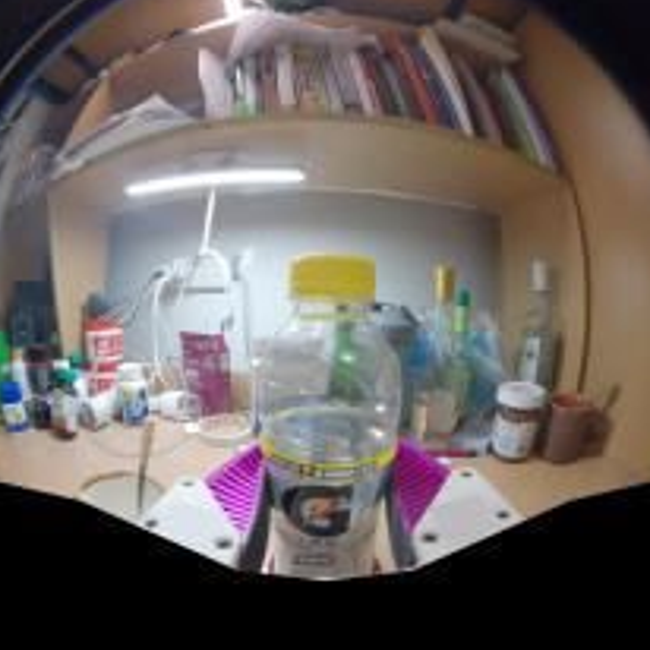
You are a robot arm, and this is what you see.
Of the yellow cap seen at [332, 279] and the dark-lidded jar seen at [522, 421], the one sitting further away is the dark-lidded jar.
Between the cluttered desk seen at [162, 452] and point [209, 127], the one lying at greater depth is the cluttered desk seen at [162, 452].
A string stretched from the dark-lidded jar seen at [522, 421] to point [187, 370] would measure 58.8cm.
From the lens, point [187, 370] is about 48.8cm away.
The picture puts point [244, 216] at a depth of 65.5cm.
